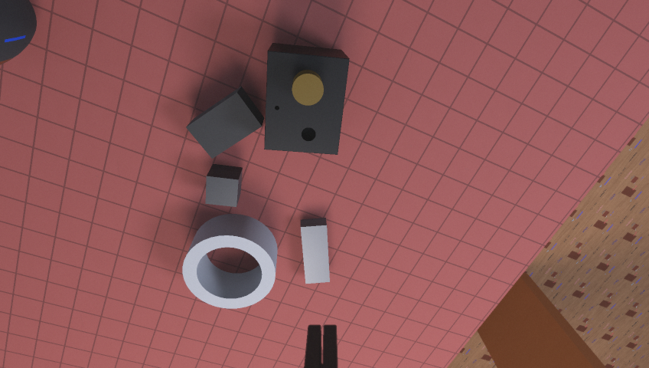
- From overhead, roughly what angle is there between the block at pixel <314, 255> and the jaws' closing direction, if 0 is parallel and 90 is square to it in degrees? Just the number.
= 88
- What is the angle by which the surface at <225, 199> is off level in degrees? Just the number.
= 0
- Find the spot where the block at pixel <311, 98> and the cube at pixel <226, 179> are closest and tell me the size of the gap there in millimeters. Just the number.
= 58
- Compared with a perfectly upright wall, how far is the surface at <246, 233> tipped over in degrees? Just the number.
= 0
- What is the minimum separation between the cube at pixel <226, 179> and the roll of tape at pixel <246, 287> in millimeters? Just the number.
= 29
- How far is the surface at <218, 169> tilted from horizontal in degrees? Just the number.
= 90
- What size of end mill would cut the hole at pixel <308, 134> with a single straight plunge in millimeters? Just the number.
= 14
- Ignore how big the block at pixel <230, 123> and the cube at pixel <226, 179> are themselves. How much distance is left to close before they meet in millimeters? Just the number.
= 20
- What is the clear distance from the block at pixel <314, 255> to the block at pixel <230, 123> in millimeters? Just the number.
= 131
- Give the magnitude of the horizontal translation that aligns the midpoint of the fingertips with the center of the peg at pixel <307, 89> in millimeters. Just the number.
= 40
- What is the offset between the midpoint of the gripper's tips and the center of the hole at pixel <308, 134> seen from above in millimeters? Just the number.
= 5
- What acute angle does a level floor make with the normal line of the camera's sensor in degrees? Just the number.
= 64
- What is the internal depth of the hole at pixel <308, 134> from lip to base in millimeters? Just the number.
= 17
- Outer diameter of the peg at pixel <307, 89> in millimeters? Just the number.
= 27
